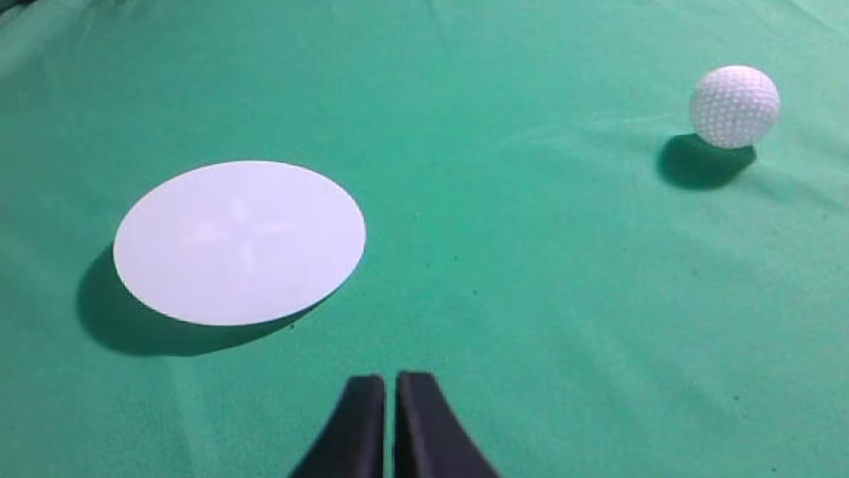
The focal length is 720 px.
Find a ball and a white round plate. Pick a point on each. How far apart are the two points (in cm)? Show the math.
Ball: pixel (735, 103), depth ≈ 34.1 cm
White round plate: pixel (241, 242), depth ≈ 34.9 cm
Offset in the image plane ≈ 24.2 cm
Depth offset = 34.9 - 34.1 = 0.8 cm
Distance = sqrt(offset in the image plane^2 + depth offset^2) = sqrt(24.2^2 + 0.8^2) = 24.2 cm
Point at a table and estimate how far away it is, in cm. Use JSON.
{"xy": [527, 279], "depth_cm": 31.4}
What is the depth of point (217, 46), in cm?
54.7
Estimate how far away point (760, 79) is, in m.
0.343
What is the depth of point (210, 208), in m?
0.367
